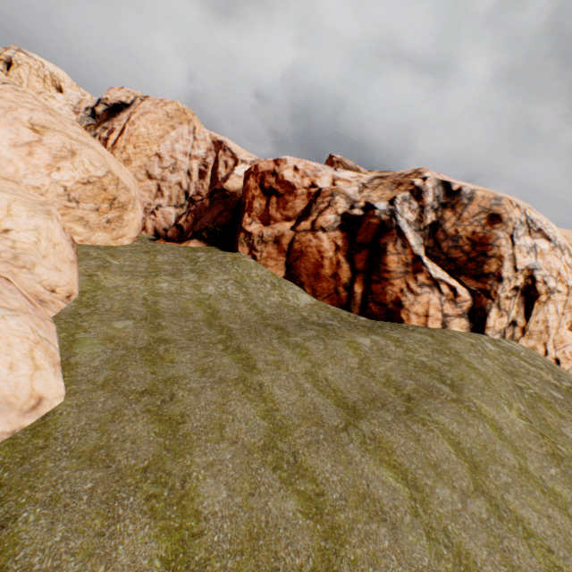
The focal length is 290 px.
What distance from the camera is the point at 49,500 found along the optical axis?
5.70m

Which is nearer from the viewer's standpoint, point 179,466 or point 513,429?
point 179,466

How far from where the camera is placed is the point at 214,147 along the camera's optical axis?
55625mm

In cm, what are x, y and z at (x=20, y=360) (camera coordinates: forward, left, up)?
(804, 747, -210)

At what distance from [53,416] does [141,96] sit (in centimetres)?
7938

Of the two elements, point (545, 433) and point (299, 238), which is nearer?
point (545, 433)

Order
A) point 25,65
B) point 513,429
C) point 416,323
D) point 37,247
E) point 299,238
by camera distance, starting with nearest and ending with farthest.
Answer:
point 513,429
point 37,247
point 416,323
point 299,238
point 25,65

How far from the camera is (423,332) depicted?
1941 centimetres

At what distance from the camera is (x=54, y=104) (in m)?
62.1

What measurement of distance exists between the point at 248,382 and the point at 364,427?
4429 millimetres

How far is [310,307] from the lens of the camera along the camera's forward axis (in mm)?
22344

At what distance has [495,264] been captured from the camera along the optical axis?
21500 mm

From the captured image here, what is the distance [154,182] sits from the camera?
55031mm

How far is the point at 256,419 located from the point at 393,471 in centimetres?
441

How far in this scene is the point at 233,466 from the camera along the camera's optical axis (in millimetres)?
7453

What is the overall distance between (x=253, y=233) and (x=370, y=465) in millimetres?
22482

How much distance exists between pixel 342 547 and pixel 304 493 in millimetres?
1330

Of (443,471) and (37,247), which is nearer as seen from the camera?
(443,471)

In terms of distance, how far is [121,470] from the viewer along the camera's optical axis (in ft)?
21.6

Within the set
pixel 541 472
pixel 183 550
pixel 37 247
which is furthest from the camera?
pixel 37 247

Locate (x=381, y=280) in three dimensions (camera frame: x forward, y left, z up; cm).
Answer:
(2233, -743, 45)

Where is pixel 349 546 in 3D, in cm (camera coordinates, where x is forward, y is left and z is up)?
(640, -143, -583)

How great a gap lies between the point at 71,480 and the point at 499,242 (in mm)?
27190
